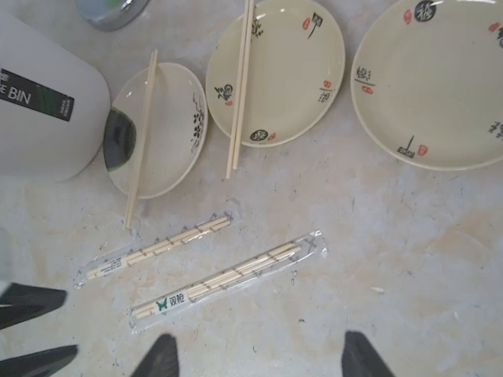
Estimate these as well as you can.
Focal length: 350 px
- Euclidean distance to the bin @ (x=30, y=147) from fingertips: 36.0 cm
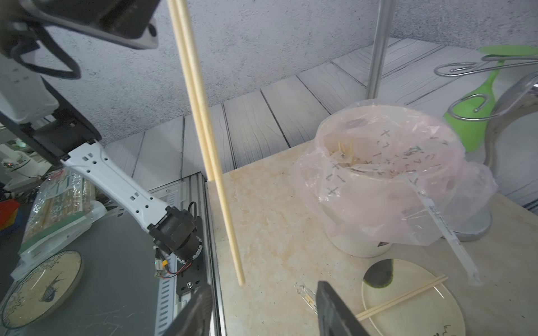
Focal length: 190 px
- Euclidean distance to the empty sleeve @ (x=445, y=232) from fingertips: 20.5 cm
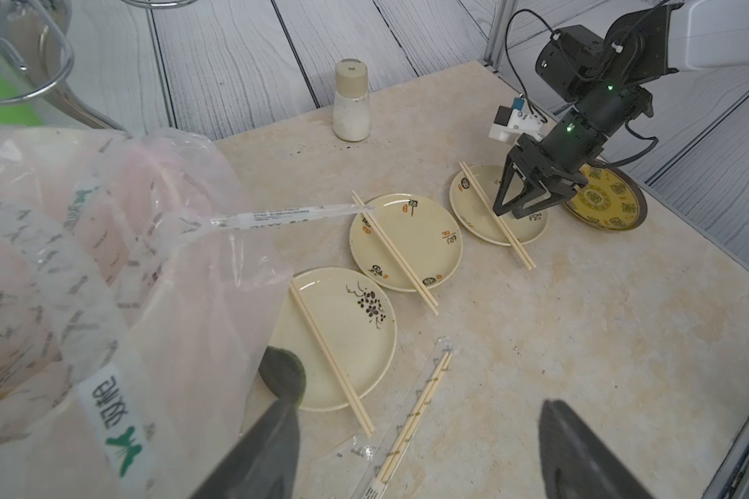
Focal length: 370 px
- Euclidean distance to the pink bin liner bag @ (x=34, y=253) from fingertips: 20.0 cm
